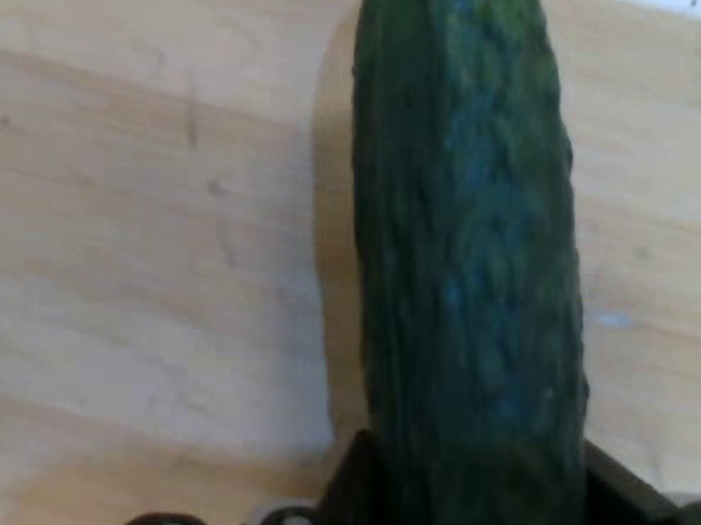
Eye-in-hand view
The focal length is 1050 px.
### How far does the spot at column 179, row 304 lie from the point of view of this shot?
About 226mm.

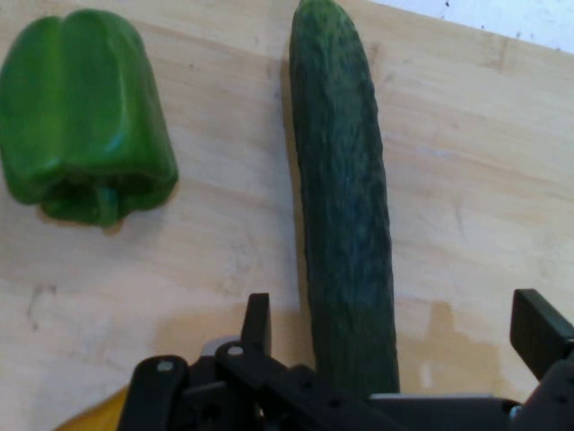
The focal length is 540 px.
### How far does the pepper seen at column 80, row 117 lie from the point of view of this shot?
About 218mm.

